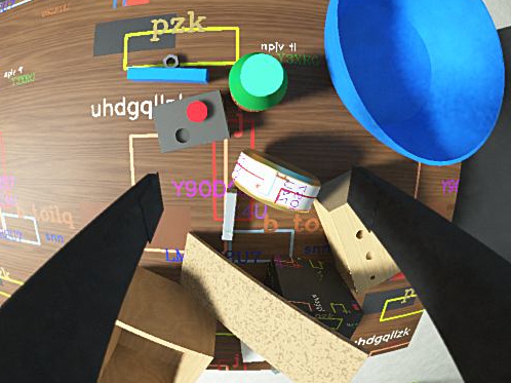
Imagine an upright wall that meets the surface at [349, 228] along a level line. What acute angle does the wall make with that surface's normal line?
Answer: 0 degrees
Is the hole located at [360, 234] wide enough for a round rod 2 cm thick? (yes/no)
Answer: No
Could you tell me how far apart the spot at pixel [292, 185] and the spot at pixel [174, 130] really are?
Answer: 13 cm
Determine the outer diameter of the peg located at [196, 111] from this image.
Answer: 2 cm
